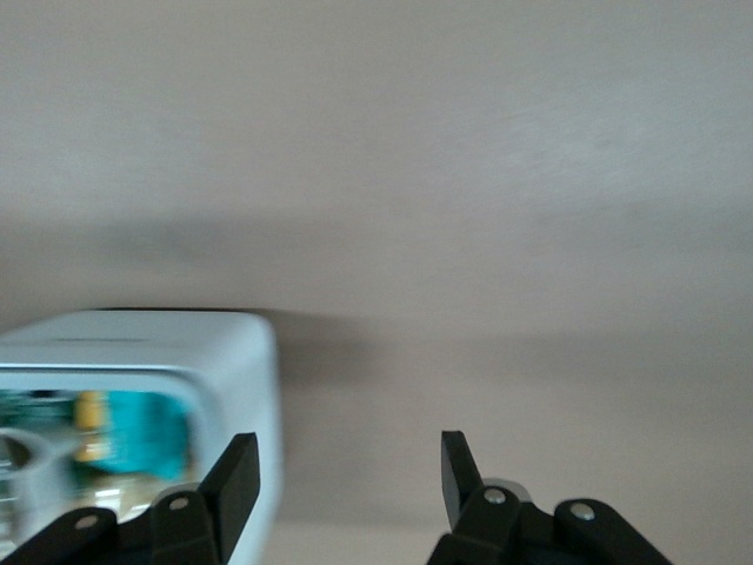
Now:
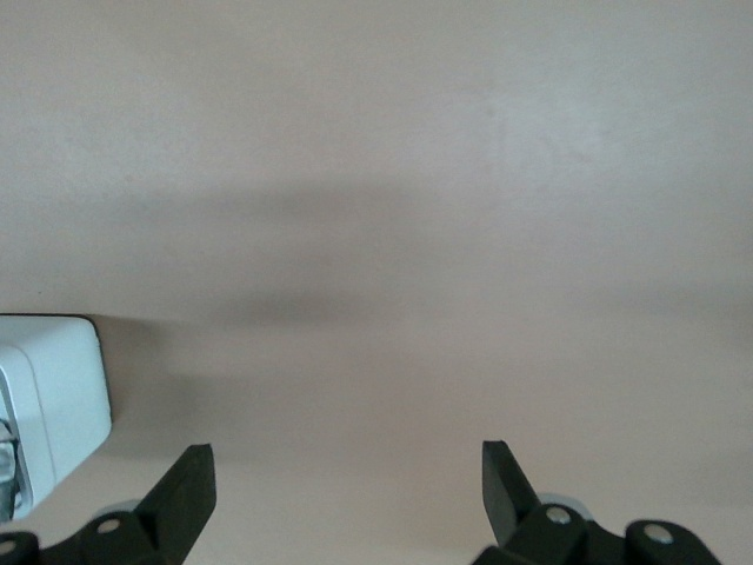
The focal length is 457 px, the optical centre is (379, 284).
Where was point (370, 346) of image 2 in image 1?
[689, 355]
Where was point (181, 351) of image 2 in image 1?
[401, 365]
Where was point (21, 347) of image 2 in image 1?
[221, 355]
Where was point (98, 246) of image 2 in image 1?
[289, 202]
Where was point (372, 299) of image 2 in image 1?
[704, 286]
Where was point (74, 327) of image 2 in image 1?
[254, 327]
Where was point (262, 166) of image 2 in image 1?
[570, 82]
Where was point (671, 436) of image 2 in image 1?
out of view
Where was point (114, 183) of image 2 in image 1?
[330, 102]
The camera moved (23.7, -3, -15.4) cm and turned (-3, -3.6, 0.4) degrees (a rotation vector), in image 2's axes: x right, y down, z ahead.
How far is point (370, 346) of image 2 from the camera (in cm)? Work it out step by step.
Same point in image 1: (689, 355)
Lens distortion: small
Without the rotation = (689, 355) rotated by (3, 3.6, -0.4) degrees = (731, 331)
Parallax in x = 731 - 370 = 361 px
Pixels from centre = 731 - 379 = 352 px
Depth = (focal length × move right - pixels from centre × move ahead) / parallax = (457 × 23.7 - 352 × (-15.4)) / 361 = (10830.9 - (-5420.8)) / 361 = 16251.7 / 361 = 45.0 cm
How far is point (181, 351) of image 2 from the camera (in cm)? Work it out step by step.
Same point in image 1: (401, 365)
Lens distortion: small
Without the rotation = (401, 365) rotated by (3, 3.6, -0.4) degrees = (430, 341)
Parallax in x = 430 - 181 = 249 px
Pixels from centre = 430 - 379 = 51 px
Depth = (focal length × move right - pixels from centre × move ahead) / parallax = (457 × 23.7 - 51 × (-15.4)) / 249 = (10830.9 - (-785.4)) / 249 = 11616.3 / 249 = 46.7 cm
